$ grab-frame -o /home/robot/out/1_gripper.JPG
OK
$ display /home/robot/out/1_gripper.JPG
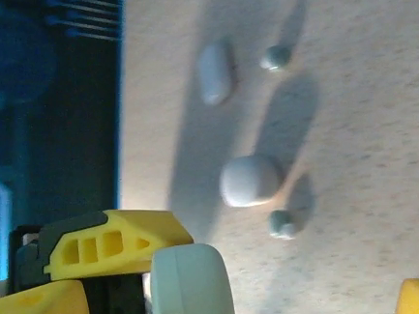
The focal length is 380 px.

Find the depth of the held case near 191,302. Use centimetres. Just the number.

12.1

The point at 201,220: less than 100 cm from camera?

Yes

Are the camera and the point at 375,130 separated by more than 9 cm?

Yes

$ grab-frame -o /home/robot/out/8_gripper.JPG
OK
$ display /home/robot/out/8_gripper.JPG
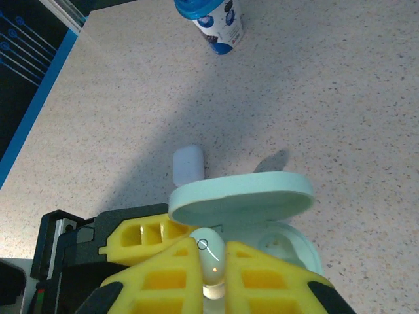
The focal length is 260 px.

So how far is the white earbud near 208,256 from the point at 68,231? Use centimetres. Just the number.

8.5

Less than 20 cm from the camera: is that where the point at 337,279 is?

No

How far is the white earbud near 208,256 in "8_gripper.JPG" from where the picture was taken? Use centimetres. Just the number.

8.8

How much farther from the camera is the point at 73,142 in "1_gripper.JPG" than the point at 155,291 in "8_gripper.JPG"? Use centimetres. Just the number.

75.5

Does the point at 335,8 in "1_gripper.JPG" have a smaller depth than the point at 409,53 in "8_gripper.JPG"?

Yes

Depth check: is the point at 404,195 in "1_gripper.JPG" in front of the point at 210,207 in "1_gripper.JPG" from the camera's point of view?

Yes

